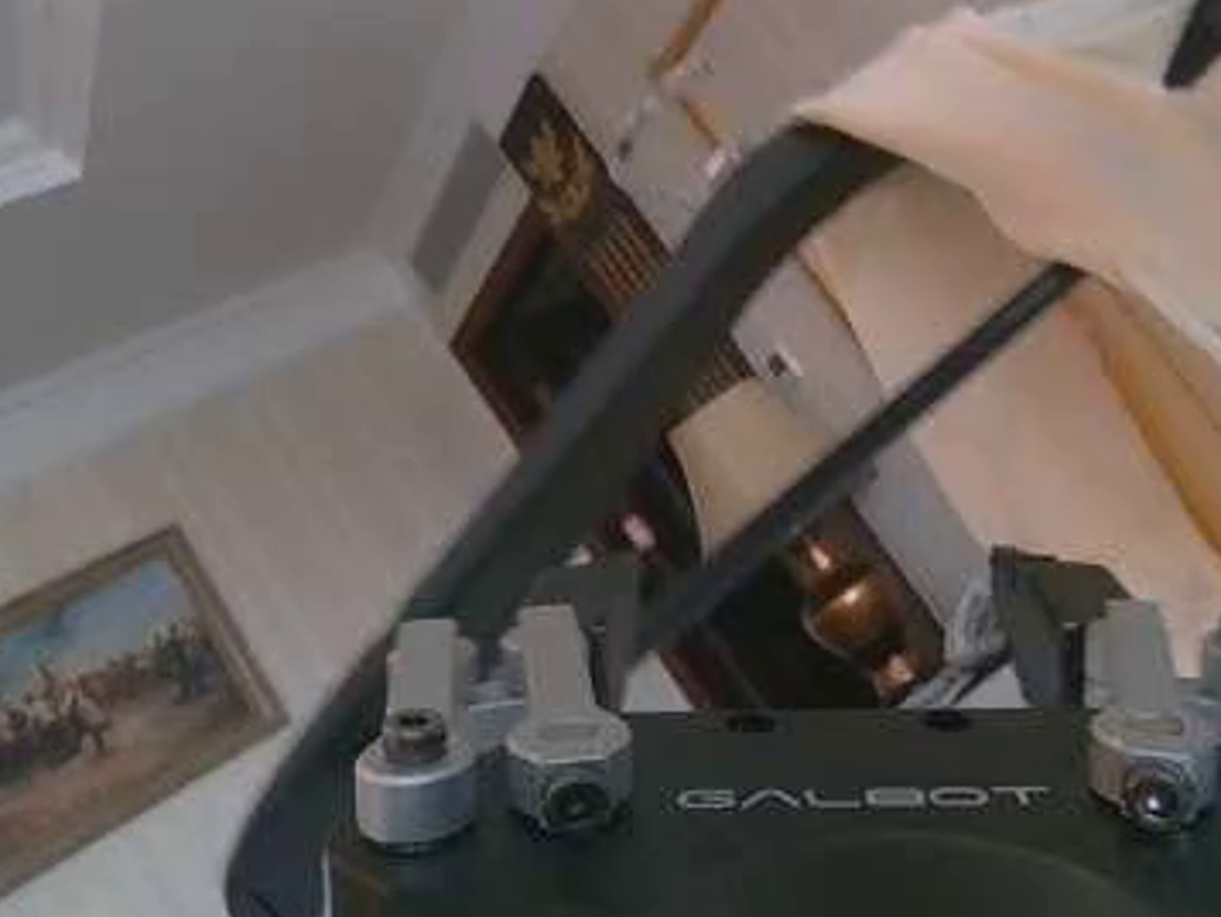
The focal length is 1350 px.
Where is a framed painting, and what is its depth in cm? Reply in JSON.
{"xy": [76, 703], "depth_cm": 327.5}
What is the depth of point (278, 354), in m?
3.963
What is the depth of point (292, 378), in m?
3.949
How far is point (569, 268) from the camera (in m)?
3.782
